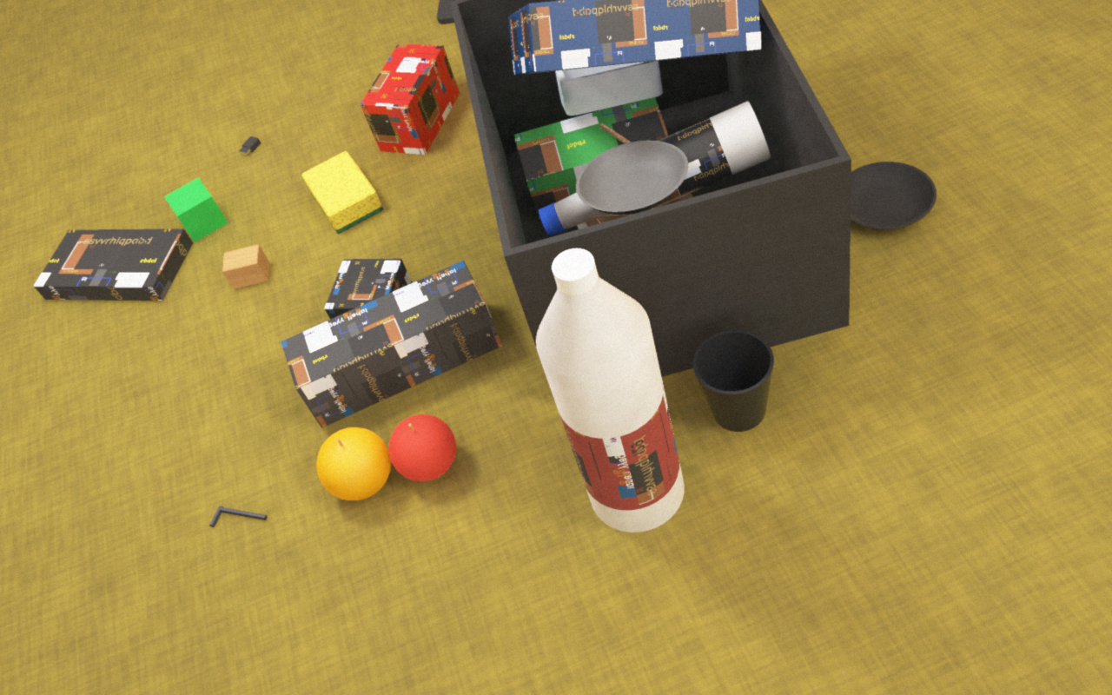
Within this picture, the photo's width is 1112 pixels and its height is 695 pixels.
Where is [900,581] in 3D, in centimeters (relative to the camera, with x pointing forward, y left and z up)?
(88.1, -28.5, -19.4)

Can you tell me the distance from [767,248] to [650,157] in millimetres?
160

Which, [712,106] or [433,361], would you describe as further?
[712,106]

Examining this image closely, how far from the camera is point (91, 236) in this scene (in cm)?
134.3

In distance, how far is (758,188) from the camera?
89.0 centimetres

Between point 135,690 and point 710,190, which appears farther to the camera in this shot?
point 710,190

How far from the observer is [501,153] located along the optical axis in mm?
1225

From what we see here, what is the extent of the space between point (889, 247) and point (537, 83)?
0.44 meters

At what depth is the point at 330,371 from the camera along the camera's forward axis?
1.06 metres

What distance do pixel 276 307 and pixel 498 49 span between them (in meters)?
0.39

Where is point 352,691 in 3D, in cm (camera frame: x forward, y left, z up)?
(92.0, 17.6, -29.8)

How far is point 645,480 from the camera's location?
2.944 feet

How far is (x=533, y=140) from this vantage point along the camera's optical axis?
3.846 ft

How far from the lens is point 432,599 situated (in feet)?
3.15

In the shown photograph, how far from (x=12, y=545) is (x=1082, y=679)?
39.44 inches

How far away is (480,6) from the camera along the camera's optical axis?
3.795ft
